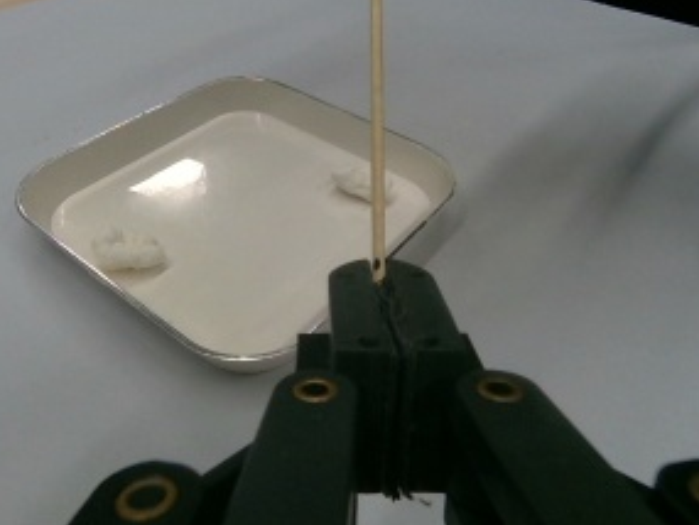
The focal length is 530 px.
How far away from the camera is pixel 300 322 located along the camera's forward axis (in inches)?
7.86

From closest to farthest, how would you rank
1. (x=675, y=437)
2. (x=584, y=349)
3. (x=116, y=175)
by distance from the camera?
(x=675, y=437) < (x=584, y=349) < (x=116, y=175)

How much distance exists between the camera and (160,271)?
0.21m

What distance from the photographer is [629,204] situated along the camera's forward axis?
0.882 ft

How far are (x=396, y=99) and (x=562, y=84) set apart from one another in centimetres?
11.5

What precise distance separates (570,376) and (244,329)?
0.12 m

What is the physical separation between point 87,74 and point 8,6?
13.6cm

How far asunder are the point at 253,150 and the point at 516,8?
0.965 ft

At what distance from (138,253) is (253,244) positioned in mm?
48

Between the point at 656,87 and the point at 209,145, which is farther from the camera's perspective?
the point at 656,87

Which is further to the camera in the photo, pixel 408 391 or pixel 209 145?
pixel 209 145

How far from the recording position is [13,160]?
25.7 centimetres

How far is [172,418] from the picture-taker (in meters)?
0.17

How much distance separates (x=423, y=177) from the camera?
0.26m

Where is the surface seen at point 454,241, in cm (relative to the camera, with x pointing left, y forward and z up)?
(-4.7, 24.1, 0.9)

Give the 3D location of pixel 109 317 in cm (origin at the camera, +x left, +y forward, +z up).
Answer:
(9.1, 19.5, -2.1)

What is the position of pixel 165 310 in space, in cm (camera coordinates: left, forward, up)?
(7.0, 19.8, -1.8)

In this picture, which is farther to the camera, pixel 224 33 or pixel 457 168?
pixel 224 33

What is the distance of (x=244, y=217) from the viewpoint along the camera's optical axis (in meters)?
0.24

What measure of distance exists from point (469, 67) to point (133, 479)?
0.36m

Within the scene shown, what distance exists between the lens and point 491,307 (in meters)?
0.21

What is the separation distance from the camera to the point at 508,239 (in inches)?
9.65

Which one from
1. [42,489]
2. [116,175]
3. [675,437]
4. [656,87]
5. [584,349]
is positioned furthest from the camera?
[656,87]
